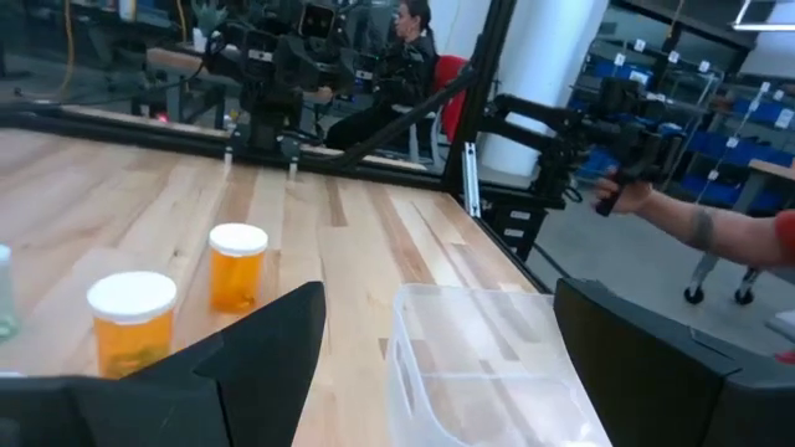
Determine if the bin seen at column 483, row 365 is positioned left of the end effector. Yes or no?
no

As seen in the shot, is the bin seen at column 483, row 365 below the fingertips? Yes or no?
yes

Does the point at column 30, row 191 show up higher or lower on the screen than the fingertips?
higher

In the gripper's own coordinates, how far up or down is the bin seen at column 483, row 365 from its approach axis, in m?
0.181 m down

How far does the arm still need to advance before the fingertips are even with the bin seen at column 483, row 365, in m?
0.197 m

